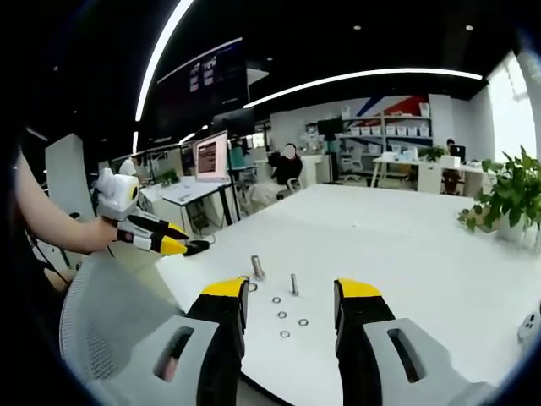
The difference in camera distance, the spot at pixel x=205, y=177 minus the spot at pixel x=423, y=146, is -108.9 inches.
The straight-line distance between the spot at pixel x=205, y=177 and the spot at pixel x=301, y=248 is 25.9 inches.
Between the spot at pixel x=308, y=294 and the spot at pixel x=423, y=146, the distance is 210.8 inches.
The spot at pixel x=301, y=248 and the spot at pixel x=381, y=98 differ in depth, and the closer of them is the spot at pixel x=301, y=248.
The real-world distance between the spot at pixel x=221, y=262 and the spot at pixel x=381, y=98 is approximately 232.2 inches.
